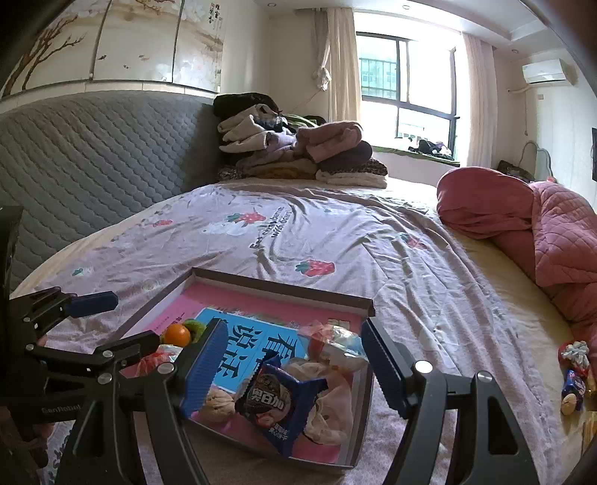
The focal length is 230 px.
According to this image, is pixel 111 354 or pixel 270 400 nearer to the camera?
pixel 111 354

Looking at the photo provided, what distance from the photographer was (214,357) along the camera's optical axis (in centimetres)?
9.2

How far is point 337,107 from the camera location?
6.904ft

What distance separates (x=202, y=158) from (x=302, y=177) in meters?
0.593

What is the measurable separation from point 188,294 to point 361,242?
38.4 cm

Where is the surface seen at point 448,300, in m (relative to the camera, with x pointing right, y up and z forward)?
(0.268, -0.069, 0.336)

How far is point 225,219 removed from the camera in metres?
0.627

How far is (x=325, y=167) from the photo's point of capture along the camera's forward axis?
114.4 centimetres

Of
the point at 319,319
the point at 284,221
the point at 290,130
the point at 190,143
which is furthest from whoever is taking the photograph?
the point at 290,130

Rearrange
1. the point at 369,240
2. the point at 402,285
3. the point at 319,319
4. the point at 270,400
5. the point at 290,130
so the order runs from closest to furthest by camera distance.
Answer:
the point at 270,400 → the point at 319,319 → the point at 402,285 → the point at 369,240 → the point at 290,130

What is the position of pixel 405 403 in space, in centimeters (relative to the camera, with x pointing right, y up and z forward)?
(3.7, -4.9, 6.1)

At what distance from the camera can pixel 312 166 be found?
1.208 meters

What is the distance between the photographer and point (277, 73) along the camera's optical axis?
6.981 feet

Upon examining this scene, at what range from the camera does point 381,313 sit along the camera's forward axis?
12.75 inches

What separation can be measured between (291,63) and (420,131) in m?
2.054

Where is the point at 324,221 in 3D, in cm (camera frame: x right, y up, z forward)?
(7.8, 11.1, 62.4)

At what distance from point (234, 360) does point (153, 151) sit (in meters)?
1.031

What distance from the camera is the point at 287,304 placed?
0.336m

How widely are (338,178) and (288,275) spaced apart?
0.868m

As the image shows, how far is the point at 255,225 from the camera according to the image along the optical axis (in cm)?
59.3

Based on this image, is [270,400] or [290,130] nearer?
[270,400]

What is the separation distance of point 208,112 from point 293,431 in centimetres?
159.1
